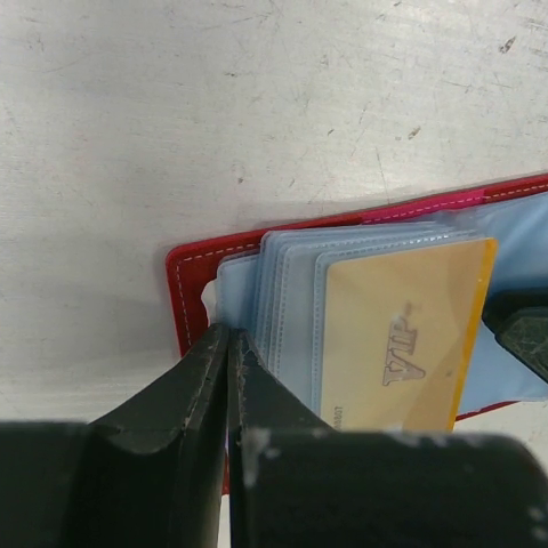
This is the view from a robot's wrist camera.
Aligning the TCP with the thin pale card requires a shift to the right.
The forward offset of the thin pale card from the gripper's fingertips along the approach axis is 13 millimeters.
